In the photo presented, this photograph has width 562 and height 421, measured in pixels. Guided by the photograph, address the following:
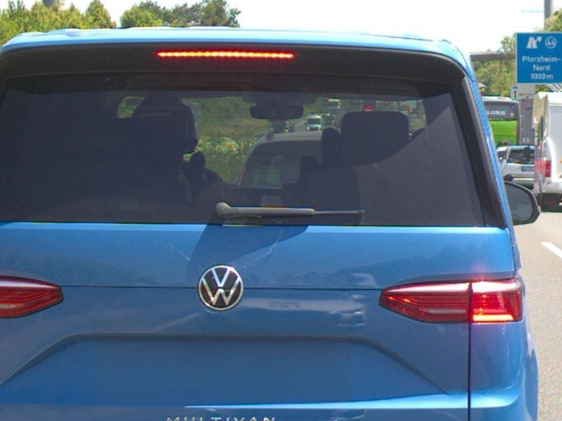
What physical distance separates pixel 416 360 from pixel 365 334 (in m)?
0.17

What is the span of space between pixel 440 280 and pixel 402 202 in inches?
9.9

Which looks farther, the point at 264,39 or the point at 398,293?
the point at 264,39

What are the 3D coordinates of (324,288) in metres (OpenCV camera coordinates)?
(0.13, 0.22, 6.63)

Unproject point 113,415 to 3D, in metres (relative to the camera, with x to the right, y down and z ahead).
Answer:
(-0.48, 0.59, 6.69)

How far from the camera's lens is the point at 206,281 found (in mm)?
6420

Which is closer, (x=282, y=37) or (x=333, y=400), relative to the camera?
(x=333, y=400)

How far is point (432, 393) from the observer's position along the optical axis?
669cm

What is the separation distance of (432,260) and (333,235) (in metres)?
0.30

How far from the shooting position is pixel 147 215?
21.8 feet

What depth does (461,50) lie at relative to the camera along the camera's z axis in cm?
726

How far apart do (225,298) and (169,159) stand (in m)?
0.84

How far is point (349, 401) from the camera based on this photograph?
21.9ft

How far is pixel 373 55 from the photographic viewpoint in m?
6.64

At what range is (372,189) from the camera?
268 inches

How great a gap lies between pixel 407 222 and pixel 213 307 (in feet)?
2.01

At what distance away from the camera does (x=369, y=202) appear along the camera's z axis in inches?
265

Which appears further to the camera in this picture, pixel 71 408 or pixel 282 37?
pixel 282 37

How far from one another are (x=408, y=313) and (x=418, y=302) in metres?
0.06

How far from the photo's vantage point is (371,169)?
678 cm

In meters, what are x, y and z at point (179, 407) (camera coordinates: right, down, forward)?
(-0.29, 0.56, 6.69)
